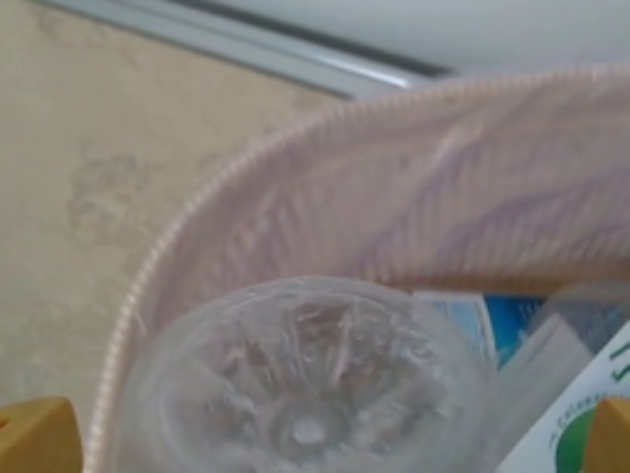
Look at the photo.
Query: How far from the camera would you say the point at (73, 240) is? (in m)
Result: Roughly 0.511 metres from the viewpoint.
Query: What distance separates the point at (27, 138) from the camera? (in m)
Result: Maybe 0.558 metres.
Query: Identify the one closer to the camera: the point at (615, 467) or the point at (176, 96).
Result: the point at (615, 467)
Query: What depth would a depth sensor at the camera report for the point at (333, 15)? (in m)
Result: I'd say 0.614 metres.
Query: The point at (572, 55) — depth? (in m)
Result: Roughly 0.521 metres from the viewpoint.
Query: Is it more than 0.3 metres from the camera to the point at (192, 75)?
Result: yep
